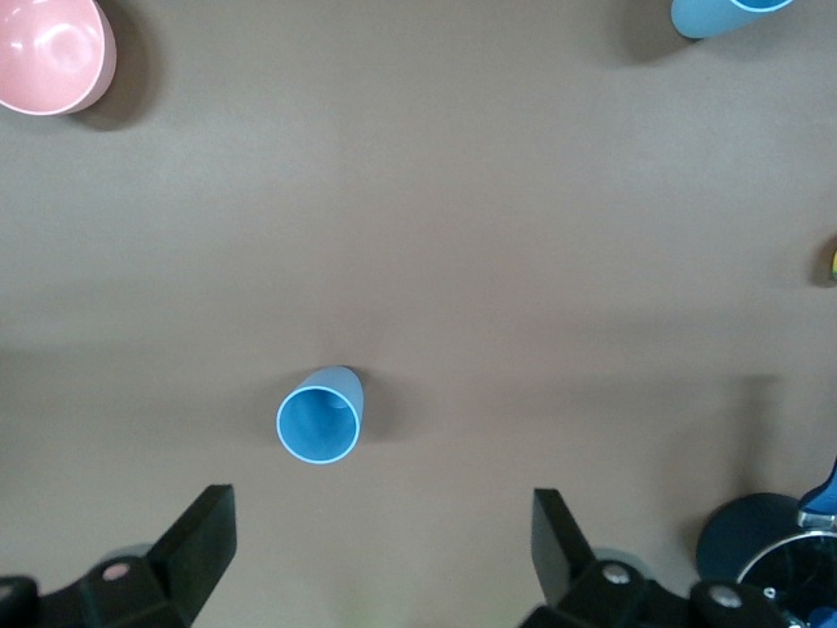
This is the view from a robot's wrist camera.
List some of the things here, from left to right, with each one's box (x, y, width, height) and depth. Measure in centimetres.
pink bowl: [0, 0, 116, 115]; 50.5 cm
blue plastic cup: [276, 366, 88, 98]; 53.8 cm
dark blue pot: [697, 493, 140, 128]; 53.3 cm

